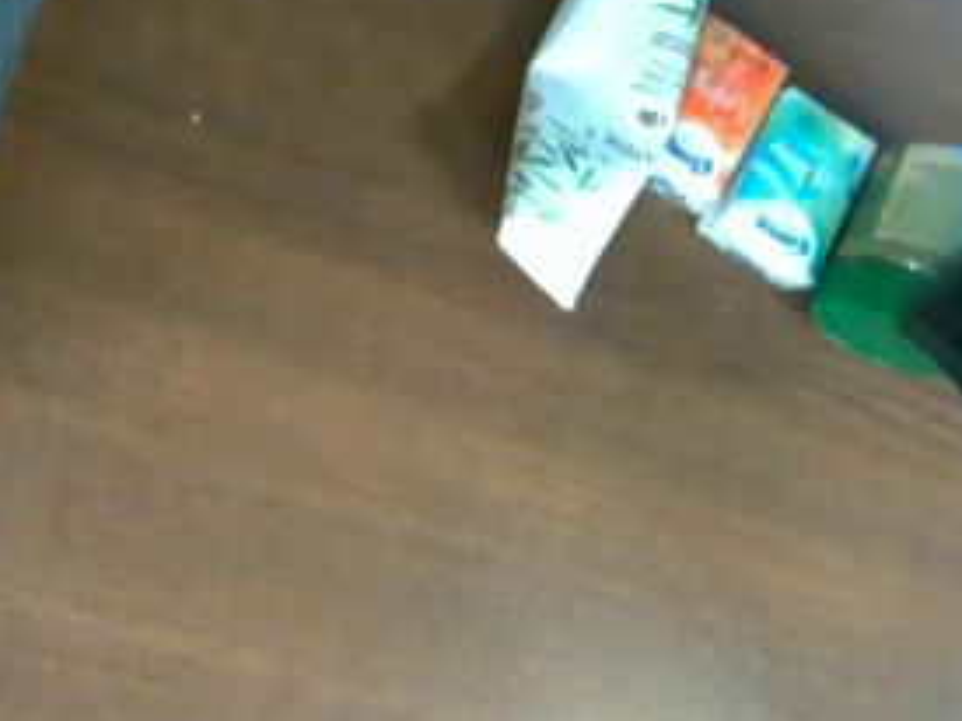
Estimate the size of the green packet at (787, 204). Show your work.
True size: about 7.5 cm
Edges: (751, 265), (838, 121)
Size in the image = sqrt((838 - 751)^2 + (265 - 121)^2) = 168 px
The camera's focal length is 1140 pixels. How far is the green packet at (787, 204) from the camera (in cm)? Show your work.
Depth = focal length * true size / size in the image = 1140 * 7.5 / 168 = 50.9 cm
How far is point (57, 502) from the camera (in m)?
0.440
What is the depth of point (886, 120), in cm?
54.1
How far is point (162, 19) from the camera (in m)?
0.474
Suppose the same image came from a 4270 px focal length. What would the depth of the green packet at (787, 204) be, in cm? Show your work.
Depth = focal length * true size / size in the image = 4270 * 7.5 / 168 = 190.6 cm
